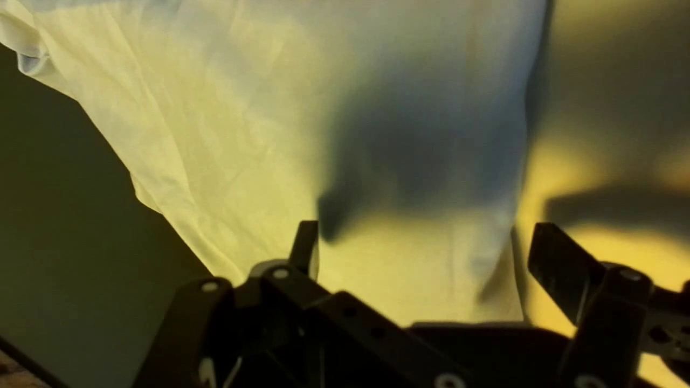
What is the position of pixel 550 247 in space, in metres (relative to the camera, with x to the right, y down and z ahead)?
(0.074, 0.019, 0.145)

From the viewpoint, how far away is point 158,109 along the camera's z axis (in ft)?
0.731

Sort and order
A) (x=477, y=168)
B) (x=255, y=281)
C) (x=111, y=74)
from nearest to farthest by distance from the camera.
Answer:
(x=255, y=281)
(x=477, y=168)
(x=111, y=74)

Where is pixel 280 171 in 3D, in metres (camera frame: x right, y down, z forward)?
(-0.031, -0.011, 0.182)

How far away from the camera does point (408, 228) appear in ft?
0.533

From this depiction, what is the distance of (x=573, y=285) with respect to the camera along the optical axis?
0.130 metres

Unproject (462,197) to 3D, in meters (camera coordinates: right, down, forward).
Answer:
(0.042, 0.001, 0.146)

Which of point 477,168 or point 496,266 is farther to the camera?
point 496,266

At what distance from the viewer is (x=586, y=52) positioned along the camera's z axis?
11.8 cm

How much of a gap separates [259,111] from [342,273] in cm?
8.6

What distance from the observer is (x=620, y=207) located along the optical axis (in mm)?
141

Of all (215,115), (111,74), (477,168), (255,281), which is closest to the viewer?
(255,281)

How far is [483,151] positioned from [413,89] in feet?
0.105

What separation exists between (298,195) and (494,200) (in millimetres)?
85

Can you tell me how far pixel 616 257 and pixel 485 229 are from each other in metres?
0.052

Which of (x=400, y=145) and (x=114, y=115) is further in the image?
(x=114, y=115)

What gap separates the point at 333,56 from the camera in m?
0.141

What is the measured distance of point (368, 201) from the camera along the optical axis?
163mm

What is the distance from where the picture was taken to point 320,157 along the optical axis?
164 mm

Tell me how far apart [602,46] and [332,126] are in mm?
91

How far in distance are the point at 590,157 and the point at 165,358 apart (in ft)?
0.464

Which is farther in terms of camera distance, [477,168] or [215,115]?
[215,115]

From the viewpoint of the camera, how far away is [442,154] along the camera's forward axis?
0.459 feet
